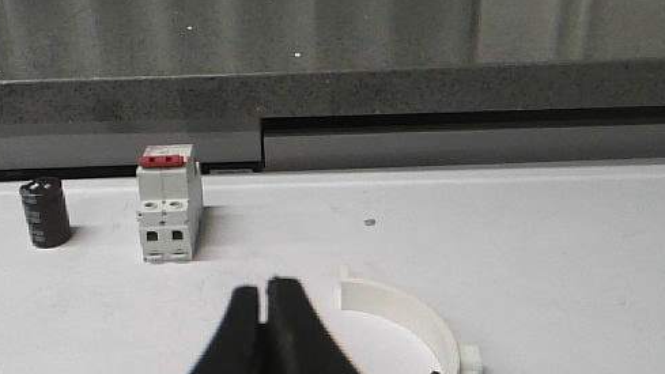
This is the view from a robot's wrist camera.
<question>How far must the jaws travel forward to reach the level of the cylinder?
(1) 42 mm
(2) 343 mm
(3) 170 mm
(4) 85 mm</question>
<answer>2</answer>
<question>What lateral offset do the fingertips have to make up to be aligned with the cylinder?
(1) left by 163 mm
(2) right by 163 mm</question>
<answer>1</answer>
